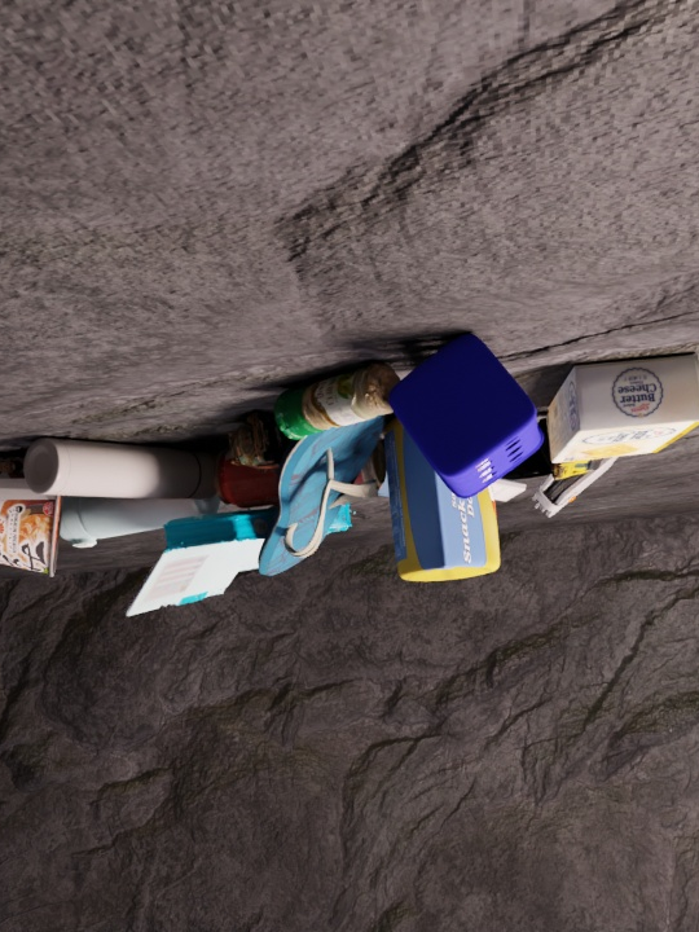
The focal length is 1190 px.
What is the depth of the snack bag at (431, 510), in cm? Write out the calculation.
Edges: (396, 418), (417, 582)
Actual size: about 15.6 cm
Apparent size = sqrt((417 - 396)^2 + (582 - 418)^2) = 165 px
Distance = focal length * actual size / apparent size = 1190 * 15.6 / 165 = 112.5 cm
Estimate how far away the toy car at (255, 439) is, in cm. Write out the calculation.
Edges: (228, 442), (292, 442)
Actual size: about 5.9 cm
Apparent size = 292 - 228 = 64 px
Distance = focal length * actual size / apparent size = 1190 * 5.9 / 64 = 109.7 cm
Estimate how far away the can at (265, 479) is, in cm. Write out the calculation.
Edges: (217, 486), (383, 471)
Actual size: about 17.0 cm
Apparent size = sqrt((383 - 217)^2 + (486 - 471)^2) = 167 px
Distance = focal length * actual size / apparent size = 1190 * 17.0 / 167 = 121.1 cm
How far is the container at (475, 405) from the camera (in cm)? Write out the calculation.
Edges: (424, 360), (511, 471)
Actual size: about 10.3 cm
Apparent size = sqrt((511 - 424)^2 + (471 - 360)^2) = 141 px
Distance = focal length * actual size / apparent size = 1190 * 10.3 / 141 = 86.9 cm
